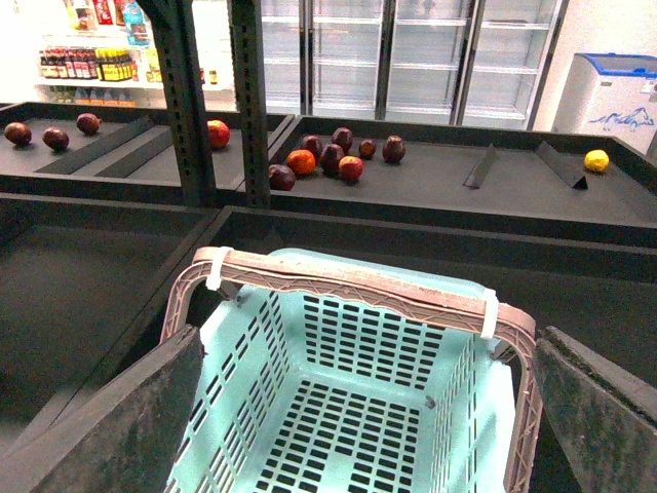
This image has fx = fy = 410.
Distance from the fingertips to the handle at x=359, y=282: 0.194 meters.
